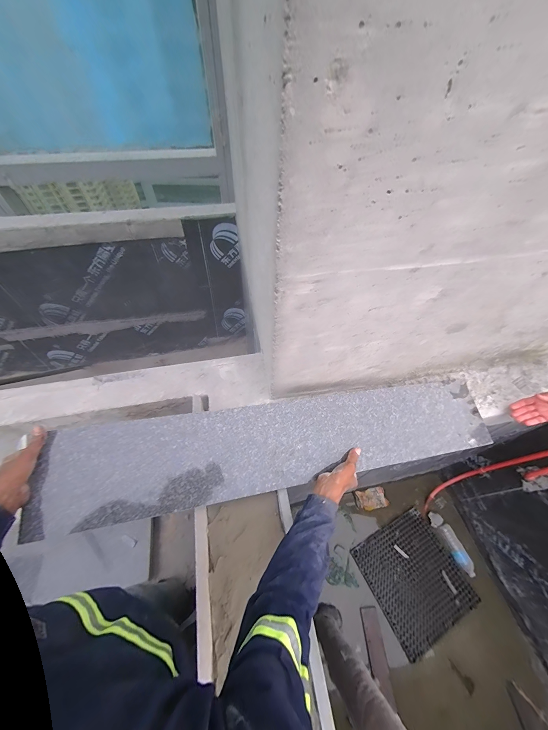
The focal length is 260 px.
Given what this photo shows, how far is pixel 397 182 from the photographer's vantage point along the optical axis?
0.343 meters

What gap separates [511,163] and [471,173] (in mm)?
54

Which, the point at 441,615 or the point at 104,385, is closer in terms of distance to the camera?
the point at 104,385

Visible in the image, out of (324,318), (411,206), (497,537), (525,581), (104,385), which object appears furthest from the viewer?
(497,537)

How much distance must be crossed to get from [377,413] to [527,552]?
1.340 metres

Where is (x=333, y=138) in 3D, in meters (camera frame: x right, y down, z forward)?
(0.068, -0.258, 0.295)

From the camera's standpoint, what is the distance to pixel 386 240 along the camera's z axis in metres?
0.412

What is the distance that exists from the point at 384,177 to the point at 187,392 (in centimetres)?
70.5

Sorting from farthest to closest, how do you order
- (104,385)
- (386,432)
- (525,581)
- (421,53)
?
(525,581) → (104,385) → (386,432) → (421,53)

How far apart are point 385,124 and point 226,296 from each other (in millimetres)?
1679

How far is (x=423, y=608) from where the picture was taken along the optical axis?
134.1 cm

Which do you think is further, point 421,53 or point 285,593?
point 285,593

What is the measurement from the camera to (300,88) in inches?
10.10

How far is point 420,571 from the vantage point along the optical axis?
1.430 metres

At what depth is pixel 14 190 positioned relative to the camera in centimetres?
129.7

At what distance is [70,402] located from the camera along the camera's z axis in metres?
0.761

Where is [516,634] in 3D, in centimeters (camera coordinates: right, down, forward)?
(125.5, 139.3, 133.5)

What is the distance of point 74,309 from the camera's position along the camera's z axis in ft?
5.589

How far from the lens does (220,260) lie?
1.643m

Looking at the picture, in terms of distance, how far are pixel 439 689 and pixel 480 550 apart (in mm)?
676

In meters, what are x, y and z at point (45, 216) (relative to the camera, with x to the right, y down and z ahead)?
(-1.231, -0.797, 1.388)

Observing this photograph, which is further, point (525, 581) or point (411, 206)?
point (525, 581)

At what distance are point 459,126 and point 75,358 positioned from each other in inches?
99.34
